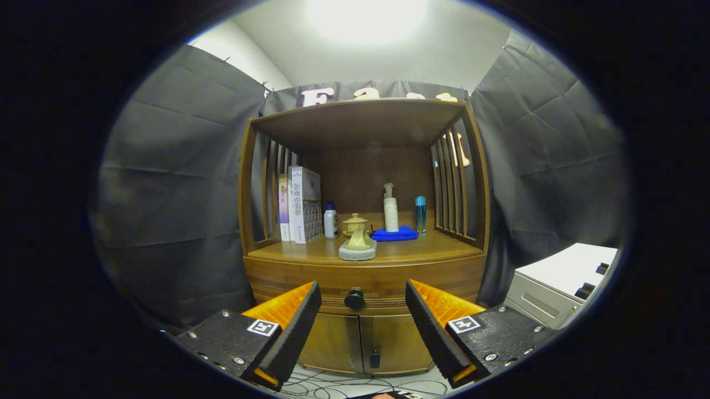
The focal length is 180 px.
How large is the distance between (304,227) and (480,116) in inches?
63.69

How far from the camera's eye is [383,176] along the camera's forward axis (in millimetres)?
692

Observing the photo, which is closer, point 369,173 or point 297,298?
point 297,298

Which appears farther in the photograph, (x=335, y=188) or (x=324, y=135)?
(x=335, y=188)

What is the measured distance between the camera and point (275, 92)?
1191mm

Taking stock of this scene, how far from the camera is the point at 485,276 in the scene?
103.7 centimetres

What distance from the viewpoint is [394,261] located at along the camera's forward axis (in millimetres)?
323

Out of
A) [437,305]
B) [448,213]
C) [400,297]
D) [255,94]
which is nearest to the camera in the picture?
[437,305]

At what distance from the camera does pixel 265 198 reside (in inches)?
18.35

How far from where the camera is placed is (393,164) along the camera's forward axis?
0.69m

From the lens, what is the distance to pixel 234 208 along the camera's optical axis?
900mm

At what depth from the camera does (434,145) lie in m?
0.63

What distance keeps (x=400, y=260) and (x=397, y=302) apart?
0.350 feet

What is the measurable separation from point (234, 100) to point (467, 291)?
1.67m

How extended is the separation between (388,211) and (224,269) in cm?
93.9

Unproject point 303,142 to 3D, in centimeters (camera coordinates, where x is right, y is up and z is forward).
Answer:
(-19.9, 25.6, 57.6)

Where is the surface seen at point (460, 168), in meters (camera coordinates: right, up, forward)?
(0.264, 0.117, 0.421)

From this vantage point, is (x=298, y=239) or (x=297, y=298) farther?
(x=298, y=239)

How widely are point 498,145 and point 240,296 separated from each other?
2.07 meters

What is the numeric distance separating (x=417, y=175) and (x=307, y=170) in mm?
418

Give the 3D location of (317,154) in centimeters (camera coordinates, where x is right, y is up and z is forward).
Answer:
(-17.6, 24.8, 70.7)

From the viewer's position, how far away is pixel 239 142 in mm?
949

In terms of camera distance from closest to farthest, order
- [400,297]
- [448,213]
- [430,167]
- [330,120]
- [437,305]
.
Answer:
[437,305] < [400,297] < [330,120] < [448,213] < [430,167]
